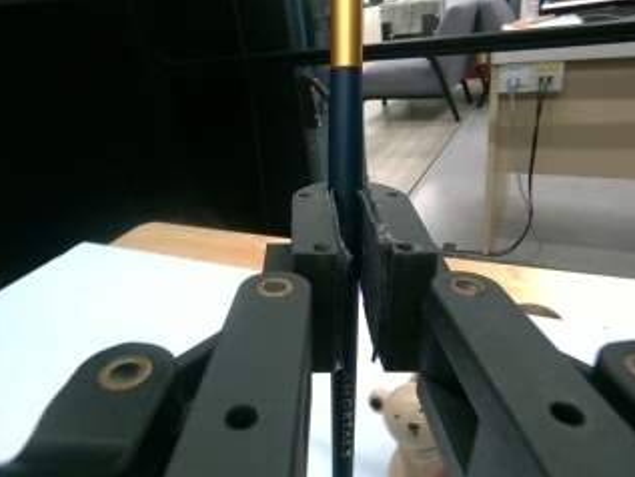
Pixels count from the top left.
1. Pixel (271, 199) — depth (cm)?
153.5cm
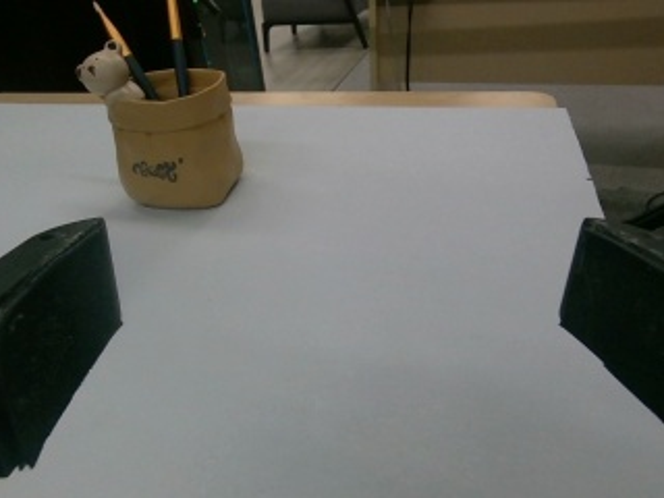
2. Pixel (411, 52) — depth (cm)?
145.1cm
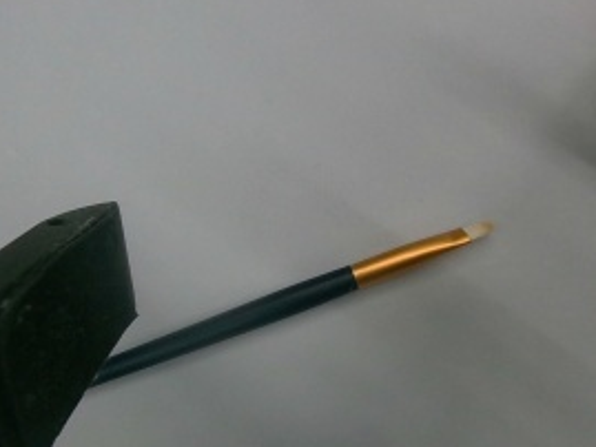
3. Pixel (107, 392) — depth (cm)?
14.3cm
